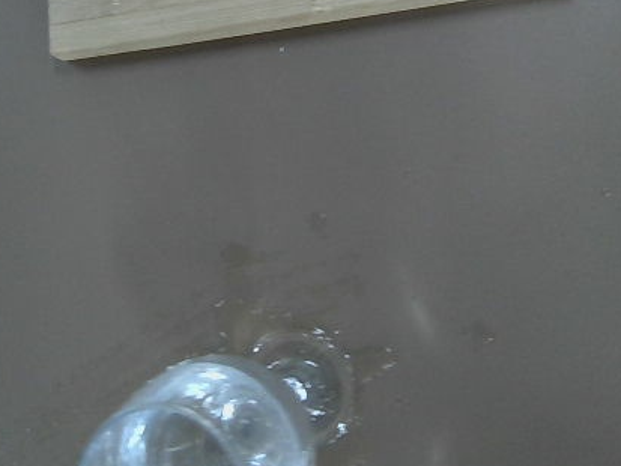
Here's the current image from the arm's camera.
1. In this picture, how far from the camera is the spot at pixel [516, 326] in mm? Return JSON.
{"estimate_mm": 395}
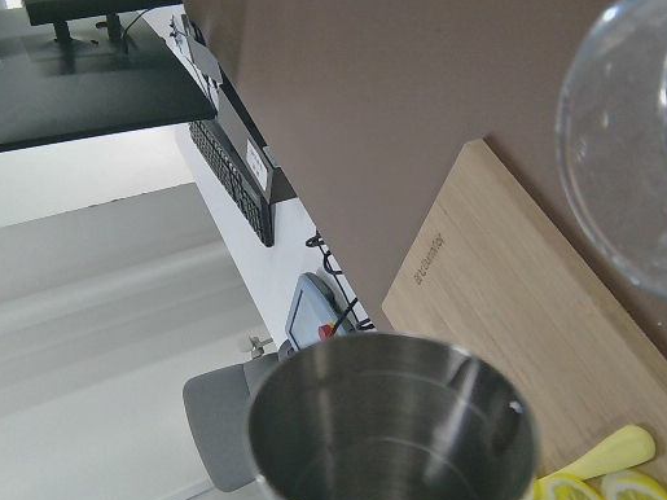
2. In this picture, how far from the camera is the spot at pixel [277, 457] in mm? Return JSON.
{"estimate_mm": 227}
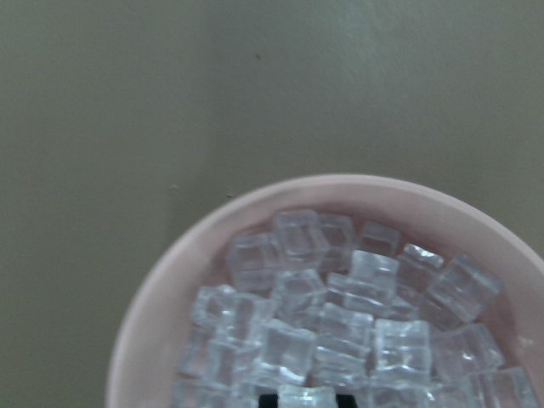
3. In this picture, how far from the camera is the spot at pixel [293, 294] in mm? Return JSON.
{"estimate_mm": 201}
